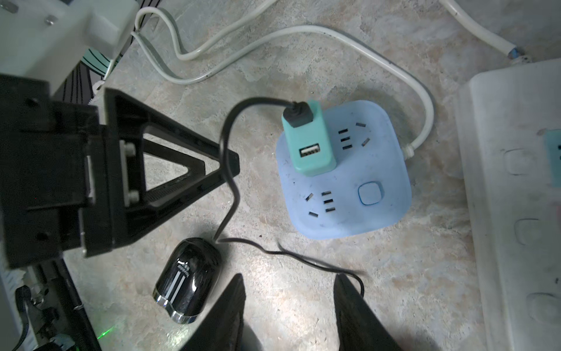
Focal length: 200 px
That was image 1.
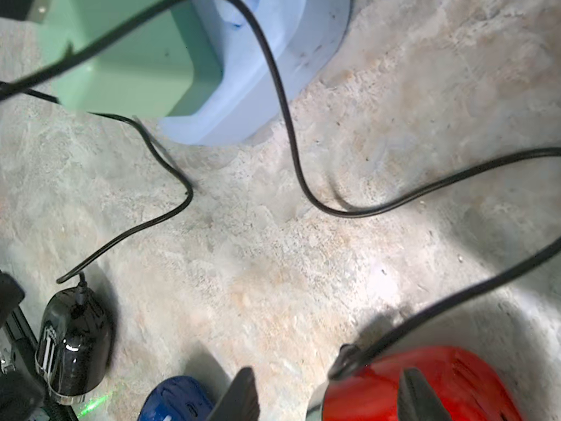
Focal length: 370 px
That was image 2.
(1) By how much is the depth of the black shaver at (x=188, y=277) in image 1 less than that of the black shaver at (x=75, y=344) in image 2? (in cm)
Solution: 5.8 cm
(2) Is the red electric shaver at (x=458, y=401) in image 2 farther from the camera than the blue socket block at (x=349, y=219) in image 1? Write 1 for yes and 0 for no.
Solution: 0
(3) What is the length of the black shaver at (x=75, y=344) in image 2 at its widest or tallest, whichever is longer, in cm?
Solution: 8.3 cm
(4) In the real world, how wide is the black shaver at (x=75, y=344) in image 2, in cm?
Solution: 5.0 cm
